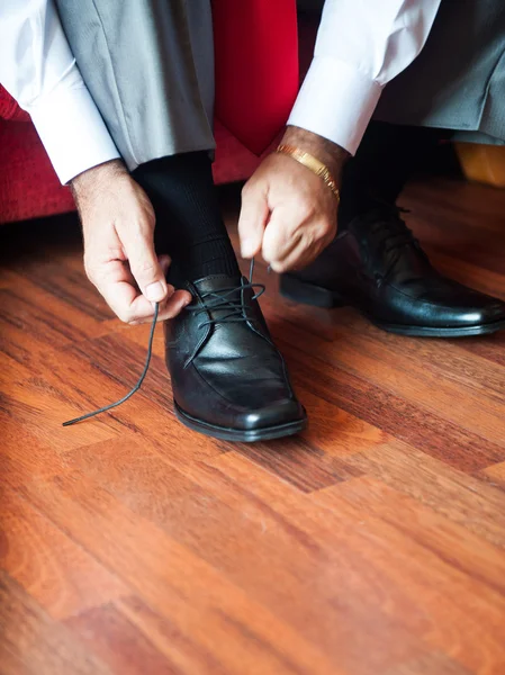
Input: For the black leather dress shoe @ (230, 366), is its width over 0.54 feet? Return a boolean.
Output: False
